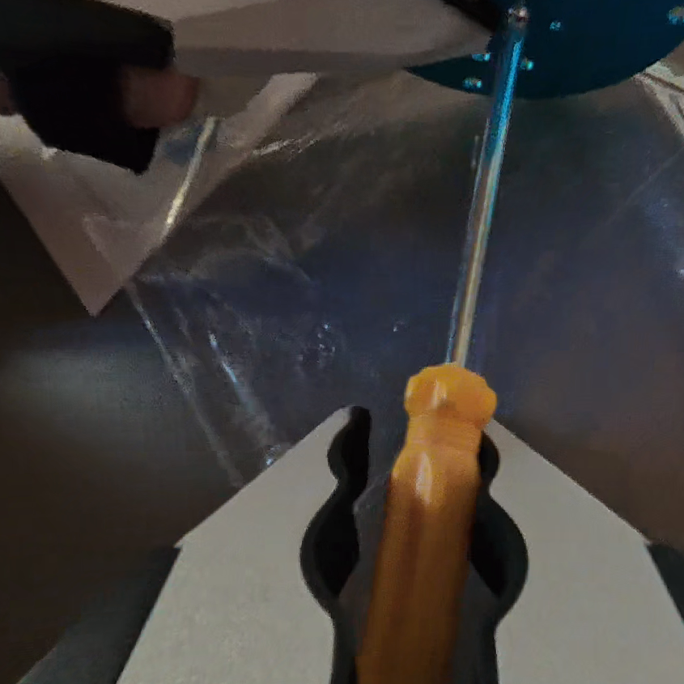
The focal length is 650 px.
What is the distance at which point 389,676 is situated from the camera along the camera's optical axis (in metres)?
0.100

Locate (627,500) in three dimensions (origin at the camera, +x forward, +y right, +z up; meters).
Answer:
(0.130, 0.062, -0.035)

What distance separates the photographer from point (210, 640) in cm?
7.6

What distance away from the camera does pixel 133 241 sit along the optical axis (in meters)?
0.216

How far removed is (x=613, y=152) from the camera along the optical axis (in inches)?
6.28

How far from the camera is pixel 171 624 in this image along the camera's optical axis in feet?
0.260

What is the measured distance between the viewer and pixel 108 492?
0.190 meters

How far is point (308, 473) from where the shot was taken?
109 millimetres

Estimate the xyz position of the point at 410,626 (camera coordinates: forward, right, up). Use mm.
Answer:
(100, 12, -48)

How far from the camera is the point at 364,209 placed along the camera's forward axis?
0.606 ft

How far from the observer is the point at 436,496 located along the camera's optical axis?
0.347ft
